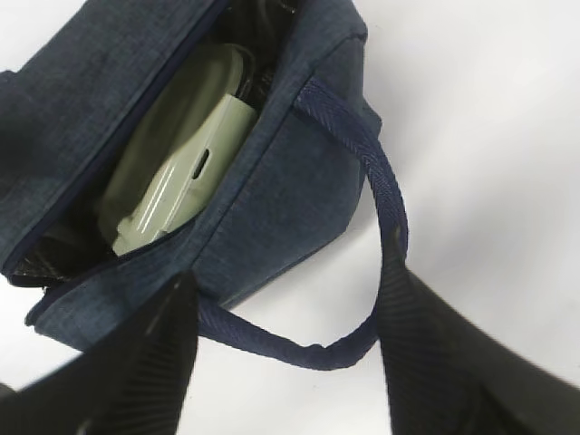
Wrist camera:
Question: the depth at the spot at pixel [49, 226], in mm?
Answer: 229 millimeters

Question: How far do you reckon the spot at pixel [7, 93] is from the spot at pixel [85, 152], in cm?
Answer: 4.0 centimeters

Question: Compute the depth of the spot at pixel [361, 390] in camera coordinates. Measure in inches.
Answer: 12.2 inches

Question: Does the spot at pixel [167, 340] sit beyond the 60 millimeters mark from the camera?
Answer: Yes

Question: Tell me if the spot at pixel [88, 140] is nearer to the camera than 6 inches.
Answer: No

